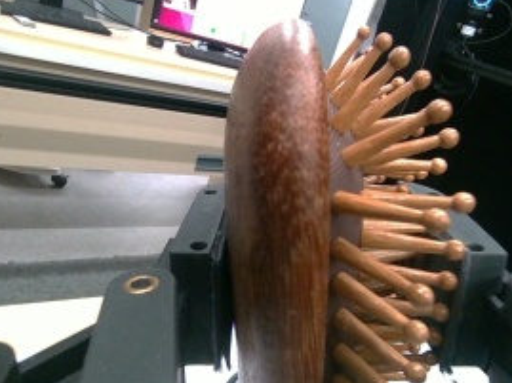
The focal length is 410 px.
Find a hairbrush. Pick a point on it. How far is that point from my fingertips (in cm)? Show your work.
Where the fingertips would meet: at (312, 214), depth ≈ 11.2 cm
Hairbrush: at (280, 227), depth ≈ 6.7 cm
Forward = object depth - fingertip depth = 6.7 - 11.2 = -4.5 cm
Right of the fingertips ≈ -1.0 cm
Down from the fingertips ≈ -0.1 cm
Straight-line distance = √(forward² + right² + down²) = √((-4.5)² + (-1.0)² + (-0.1)²) = 4.6 cm
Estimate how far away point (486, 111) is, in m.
1.363
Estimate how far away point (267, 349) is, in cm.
7.0
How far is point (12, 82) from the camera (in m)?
0.904
